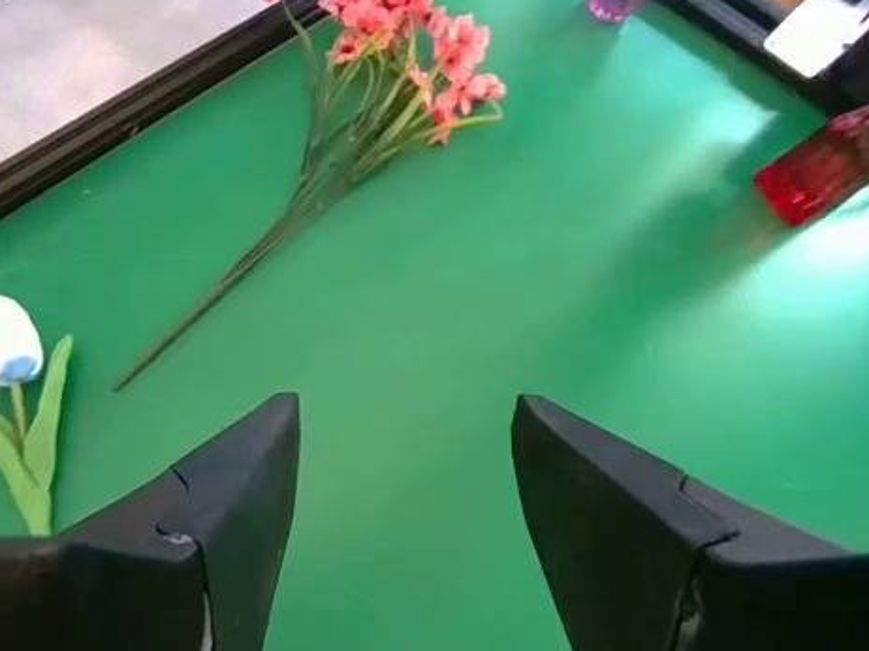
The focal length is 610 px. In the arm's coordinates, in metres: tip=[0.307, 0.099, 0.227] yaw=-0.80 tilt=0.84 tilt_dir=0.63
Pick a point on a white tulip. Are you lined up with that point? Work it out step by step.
White tulip: at (4, 339)
Spot straight below the gripper: (302, 564)
Offset right in the picture ≈ -0.166 m
Offset up in the picture ≈ 0.108 m
Picture right, in the arm's axes = (cos(yaw), sin(yaw)) = (cos(-0.80), sin(-0.80)) = (0.697, -0.717)
Picture up, in the arm's axes = (-sin(yaw), cos(yaw)) = (0.717, 0.697)
Move = offset right × picture right + offset up × picture up = -0.166 × (0.697, -0.717) + 0.108 × (0.717, 0.697) = (-0.038, 0.194) m
Goal = tip + move = (0.307, 0.099) + (-0.038, 0.194) = (0.269, 0.293) m
Distance to move = √((-0.038)² + 0.194²) = 0.198 m
Lined up (within 0.02 m)? 0.198 ≥ 0.02, so no
